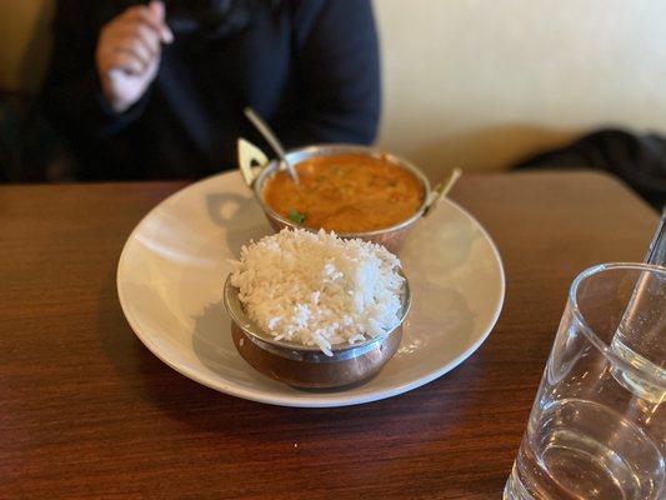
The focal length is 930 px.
width of the bowl of rice at (316, 306) in scene: 11.5cm
physical length of the curry in bowl at (345, 193): 13.4cm
the bowl of rice at (316, 306) compared to the curry in bowl at (345, 193), nearer: The bowl of rice
